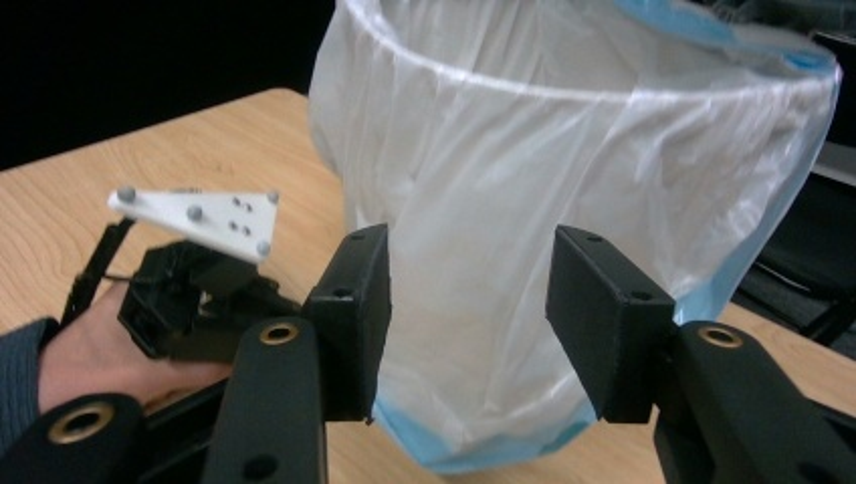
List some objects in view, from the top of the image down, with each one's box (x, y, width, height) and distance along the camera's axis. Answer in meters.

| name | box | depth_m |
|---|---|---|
| blue trash bin with white plastic liner | [309, 0, 531, 472] | 0.144 |
| black office chair | [739, 175, 117, 170] | 0.738 |

